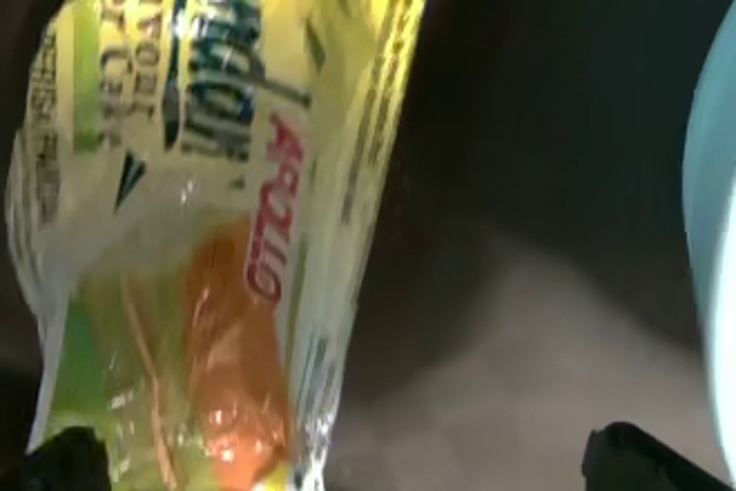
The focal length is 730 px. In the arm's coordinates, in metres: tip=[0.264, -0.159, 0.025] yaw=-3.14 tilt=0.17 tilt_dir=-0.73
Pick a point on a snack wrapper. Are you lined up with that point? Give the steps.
Snack wrapper: pixel (215, 184)
Spot straight below the gripper: (362, 334)
Error right in the image ≈ -0.020 m
Error up in the image ≈ 0.032 m
Image right, in the arm's axes = (cos(yaw), sin(yaw)) = (cos(-3.14), sin(-3.14)) = (-1.000, -0.002)
Image up, in the arm's axes = (-sin(yaw), cos(yaw)) = (0.002, -1.000)
Move = error right · image right + error up · image up = -0.020 · (-1.000, -0.002) + 0.032 · (0.002, -1.000) = (0.020, -0.032) m
Target = tip + move = (0.264, -0.159) + (0.020, -0.032) = (0.284, -0.191) m
Distance to move = √(0.020² + (-0.032)²) = 0.038 m
Lined up (within 0.02 m)? 0.038 ≥ 0.02, so no
